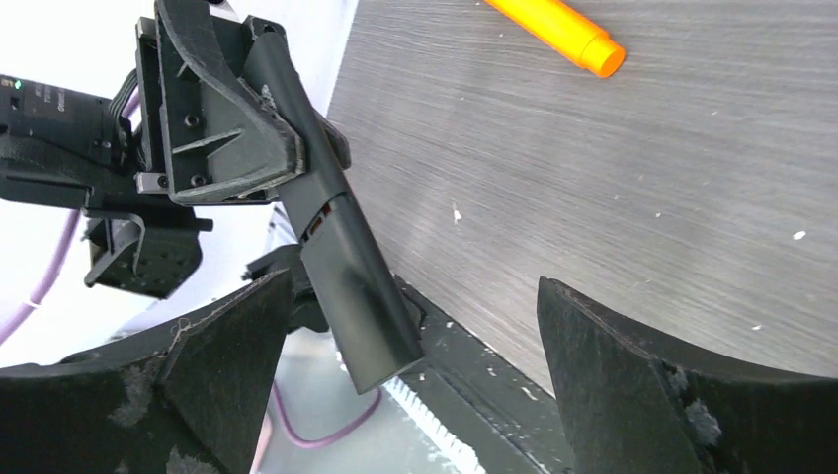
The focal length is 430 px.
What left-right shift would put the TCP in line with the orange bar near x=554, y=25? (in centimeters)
right by 11.3
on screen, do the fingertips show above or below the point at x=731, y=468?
above
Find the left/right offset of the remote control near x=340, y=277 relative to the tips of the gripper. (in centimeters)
left by 2.7
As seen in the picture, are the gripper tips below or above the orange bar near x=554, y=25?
below
